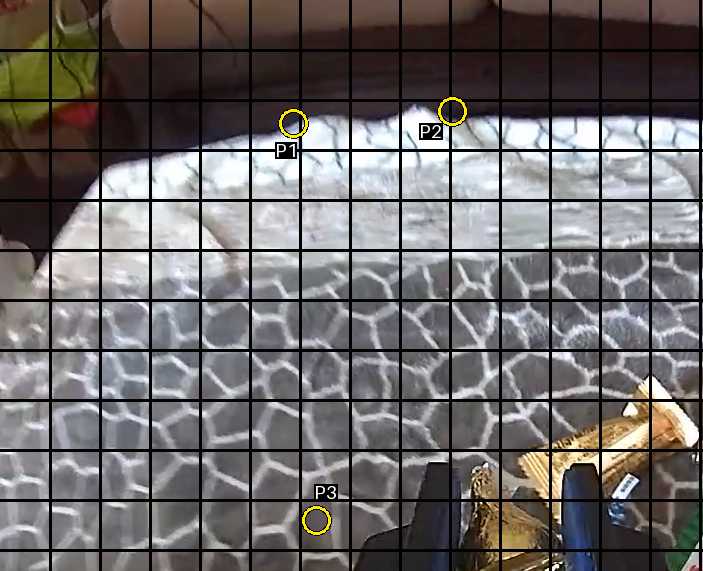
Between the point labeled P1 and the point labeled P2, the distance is 27.7 cm.
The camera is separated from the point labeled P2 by 97.1 cm.
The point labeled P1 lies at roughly 105.0 cm from the camera.
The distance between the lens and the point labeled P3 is 28.4 cm.
